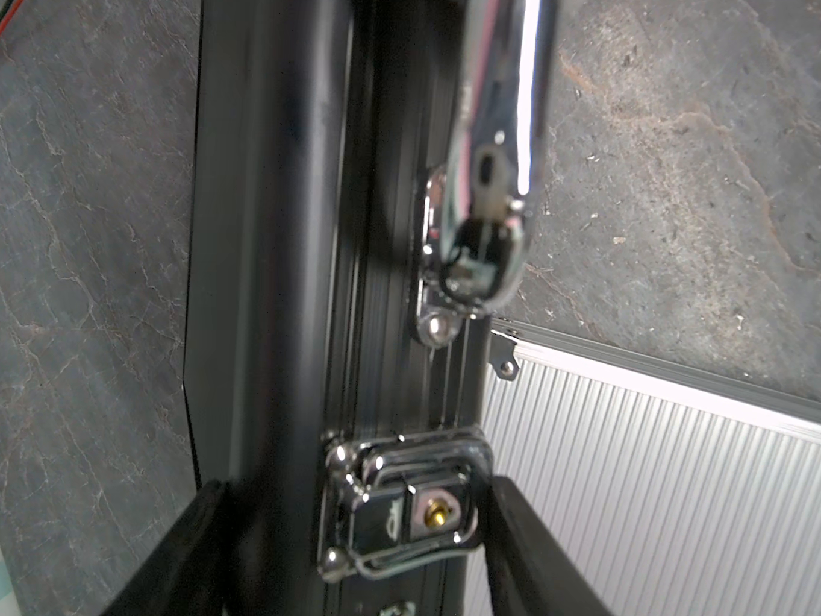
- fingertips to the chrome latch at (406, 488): 2.6 centimetres
